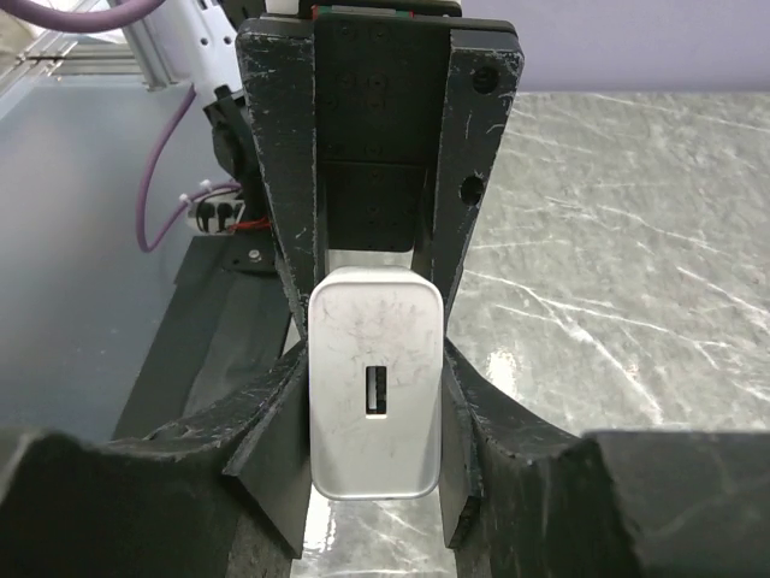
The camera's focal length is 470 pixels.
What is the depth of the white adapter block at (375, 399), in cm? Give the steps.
Real size ≈ 5.6 cm
Endpoints: (375, 269), (375, 499)
Apparent size = 499 - 269 = 230 px
Depth = focal length · real size / apparent size = 470 · 5.6 / 230 = 11.4 cm
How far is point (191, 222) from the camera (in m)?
0.51
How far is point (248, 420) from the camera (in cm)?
8.1
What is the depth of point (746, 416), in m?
0.36
